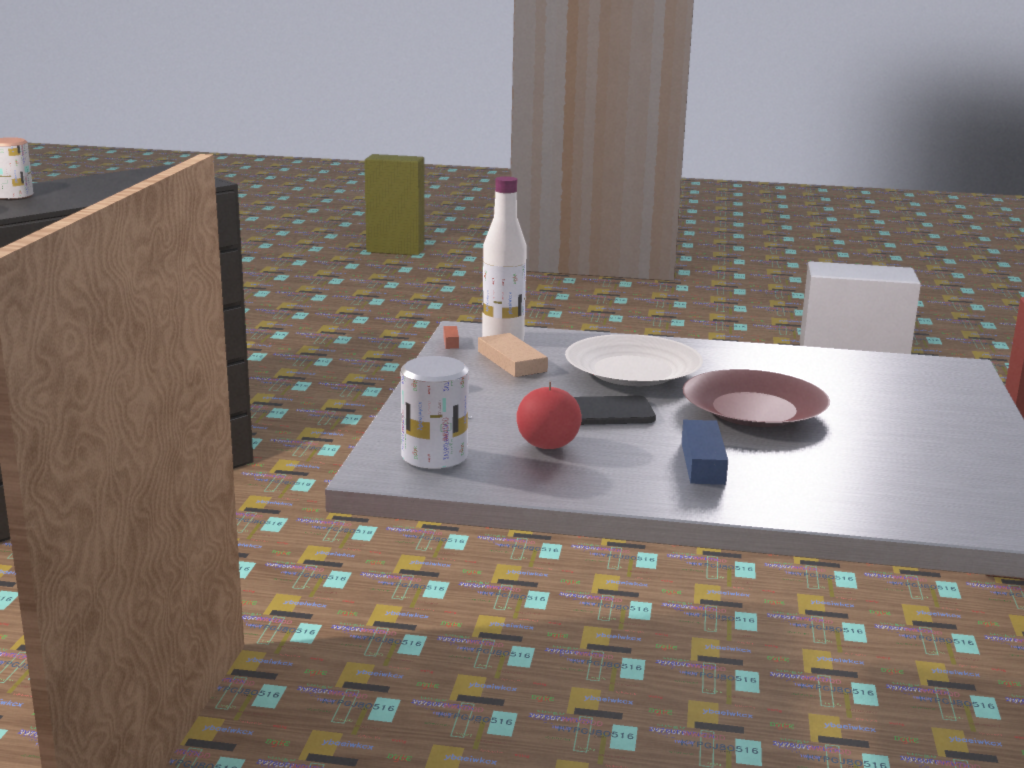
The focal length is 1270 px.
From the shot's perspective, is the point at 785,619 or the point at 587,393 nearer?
the point at 587,393

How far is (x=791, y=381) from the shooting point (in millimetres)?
1625

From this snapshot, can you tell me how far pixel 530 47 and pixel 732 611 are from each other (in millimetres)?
2367

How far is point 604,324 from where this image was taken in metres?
3.85

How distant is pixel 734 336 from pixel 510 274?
2124 mm

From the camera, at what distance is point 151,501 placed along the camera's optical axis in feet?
5.72

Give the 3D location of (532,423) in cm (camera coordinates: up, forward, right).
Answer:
(-4.4, 141.9, 2.3)

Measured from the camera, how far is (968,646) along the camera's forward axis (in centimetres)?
221.3

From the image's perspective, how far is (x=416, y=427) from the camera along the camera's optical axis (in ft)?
4.51

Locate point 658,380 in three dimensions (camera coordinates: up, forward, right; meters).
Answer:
(0.004, 1.611, 0.187)

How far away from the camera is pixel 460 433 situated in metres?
1.39

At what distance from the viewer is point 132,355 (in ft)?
5.41

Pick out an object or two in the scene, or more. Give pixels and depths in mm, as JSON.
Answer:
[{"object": "plate", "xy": [756, 397], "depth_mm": 1608}, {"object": "box", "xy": [513, 354], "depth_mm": 1688}]

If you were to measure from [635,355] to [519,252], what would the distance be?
214 mm

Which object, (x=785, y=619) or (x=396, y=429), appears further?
(x=785, y=619)

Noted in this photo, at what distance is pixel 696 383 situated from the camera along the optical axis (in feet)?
5.29

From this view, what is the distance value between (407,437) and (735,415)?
1.381 ft

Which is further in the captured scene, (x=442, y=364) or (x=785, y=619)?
(x=785, y=619)
